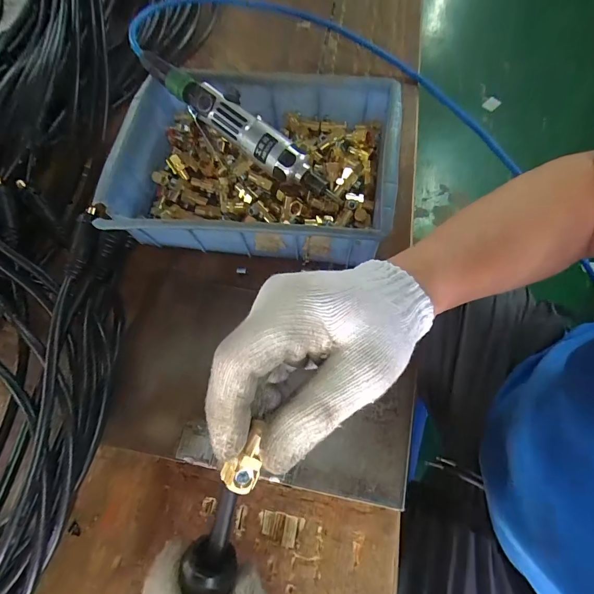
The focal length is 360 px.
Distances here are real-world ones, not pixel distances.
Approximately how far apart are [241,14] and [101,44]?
21.3 cm

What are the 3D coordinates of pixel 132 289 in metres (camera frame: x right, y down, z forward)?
(-0.189, -0.008, 0.416)

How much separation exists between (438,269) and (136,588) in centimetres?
35.6

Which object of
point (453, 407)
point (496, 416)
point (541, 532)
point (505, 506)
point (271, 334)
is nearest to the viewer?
point (271, 334)

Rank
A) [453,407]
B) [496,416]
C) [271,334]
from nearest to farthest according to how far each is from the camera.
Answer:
[271,334] < [496,416] < [453,407]

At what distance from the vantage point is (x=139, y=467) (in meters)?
0.347

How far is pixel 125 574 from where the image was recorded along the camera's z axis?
314 millimetres

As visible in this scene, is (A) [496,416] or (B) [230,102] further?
(A) [496,416]

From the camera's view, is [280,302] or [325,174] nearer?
[280,302]

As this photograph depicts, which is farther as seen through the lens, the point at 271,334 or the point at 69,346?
the point at 69,346

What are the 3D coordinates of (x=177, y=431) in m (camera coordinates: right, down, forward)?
(-0.112, 0.126, 0.341)

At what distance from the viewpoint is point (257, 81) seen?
43.4 cm

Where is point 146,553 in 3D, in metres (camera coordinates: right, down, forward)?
(-0.132, 0.224, 0.319)

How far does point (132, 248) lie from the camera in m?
0.429

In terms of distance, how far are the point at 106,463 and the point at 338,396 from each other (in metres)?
0.290

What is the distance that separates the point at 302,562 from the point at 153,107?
1.658 feet

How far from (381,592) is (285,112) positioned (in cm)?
50.9

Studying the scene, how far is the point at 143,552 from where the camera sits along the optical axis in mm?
319

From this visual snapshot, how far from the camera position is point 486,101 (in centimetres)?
141.3

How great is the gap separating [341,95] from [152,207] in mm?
256

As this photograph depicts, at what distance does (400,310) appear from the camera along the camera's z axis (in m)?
0.201

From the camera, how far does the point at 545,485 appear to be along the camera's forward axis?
0.303 m

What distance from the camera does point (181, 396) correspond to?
355mm
